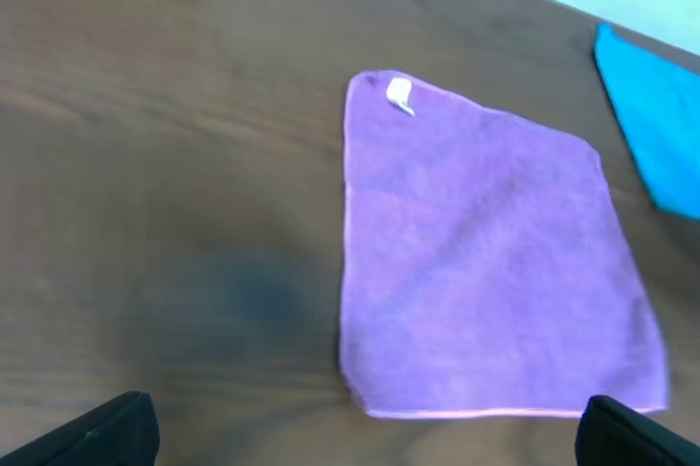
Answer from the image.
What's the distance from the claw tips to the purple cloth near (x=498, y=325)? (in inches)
10.8 in.
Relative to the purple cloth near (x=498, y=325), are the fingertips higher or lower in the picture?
Lower.
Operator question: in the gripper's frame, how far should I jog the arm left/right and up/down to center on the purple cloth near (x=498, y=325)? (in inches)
4.1 in right, then 5.1 in down.
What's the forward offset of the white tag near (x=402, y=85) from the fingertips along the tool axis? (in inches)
15.1 in.
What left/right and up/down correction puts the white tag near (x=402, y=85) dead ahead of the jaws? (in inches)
1.4 in right, then 1.0 in up.
